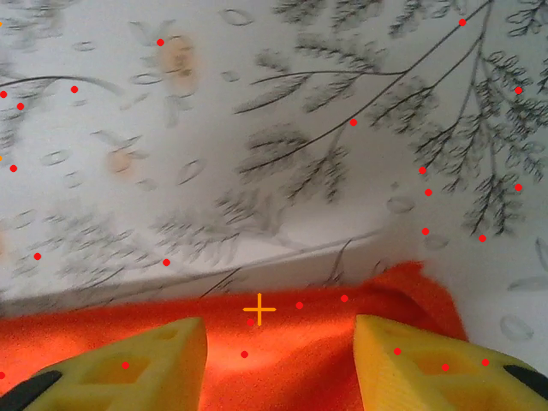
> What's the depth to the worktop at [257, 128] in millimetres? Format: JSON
{"result_mm": 106}
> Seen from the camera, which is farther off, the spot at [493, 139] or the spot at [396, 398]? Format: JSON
{"result": "spot at [493, 139]"}
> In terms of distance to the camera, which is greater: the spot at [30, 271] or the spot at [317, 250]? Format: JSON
{"result": "spot at [30, 271]"}
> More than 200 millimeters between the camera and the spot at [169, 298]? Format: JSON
{"result": false}
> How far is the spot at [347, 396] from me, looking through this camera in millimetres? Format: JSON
{"result_mm": 108}
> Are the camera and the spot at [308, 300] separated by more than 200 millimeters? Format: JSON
{"result": false}
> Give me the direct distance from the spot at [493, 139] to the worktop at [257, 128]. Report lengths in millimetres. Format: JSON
{"result_mm": 68}
